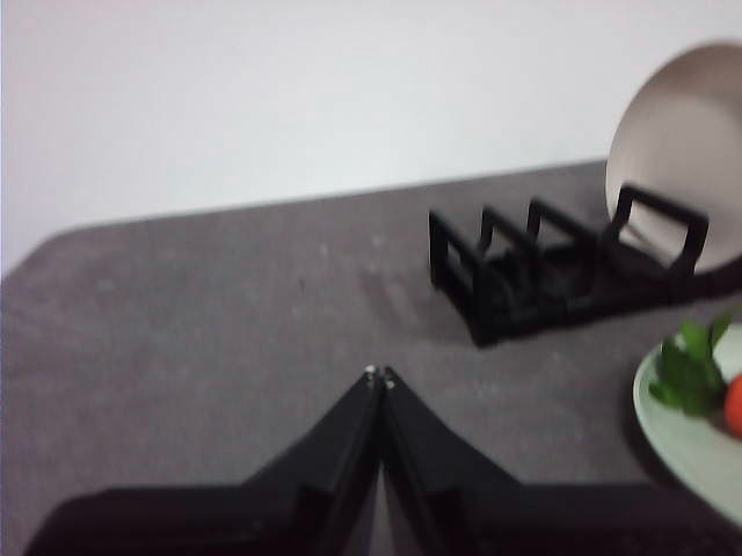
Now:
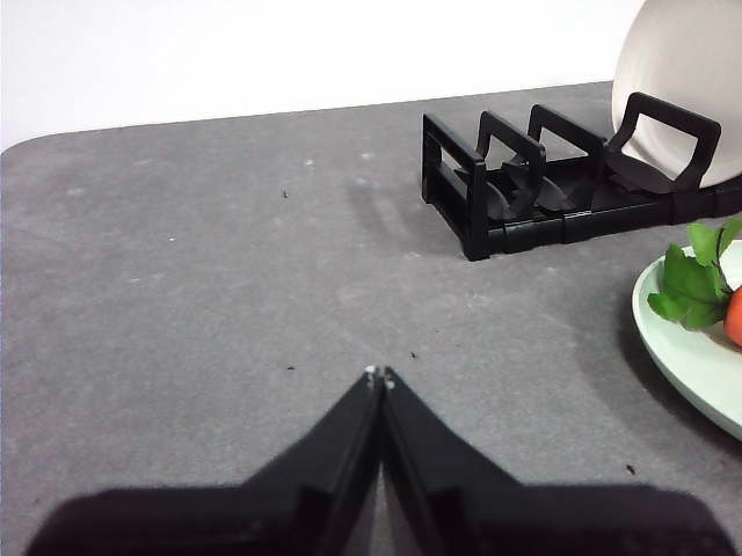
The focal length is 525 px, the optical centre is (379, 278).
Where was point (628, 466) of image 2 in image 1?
out of view
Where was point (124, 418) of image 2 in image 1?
hidden
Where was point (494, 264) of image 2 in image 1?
[502, 352]
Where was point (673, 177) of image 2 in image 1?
[667, 265]
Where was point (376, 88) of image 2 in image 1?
[385, 174]
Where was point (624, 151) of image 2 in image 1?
[620, 235]
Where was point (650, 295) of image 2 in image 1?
[651, 386]
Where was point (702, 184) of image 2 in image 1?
[695, 271]
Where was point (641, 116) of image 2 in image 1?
[635, 202]
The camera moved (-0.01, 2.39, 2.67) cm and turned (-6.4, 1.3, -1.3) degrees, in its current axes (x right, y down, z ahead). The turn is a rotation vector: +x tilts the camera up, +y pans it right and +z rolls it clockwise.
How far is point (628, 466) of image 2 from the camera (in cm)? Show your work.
Same point in image 1: out of view, so can't triangulate
Depth by eye ≈ 24.4 cm
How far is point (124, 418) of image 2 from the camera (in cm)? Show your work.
Same point in image 1: hidden, so can't triangulate
Depth by eye ≈ 27.8 cm
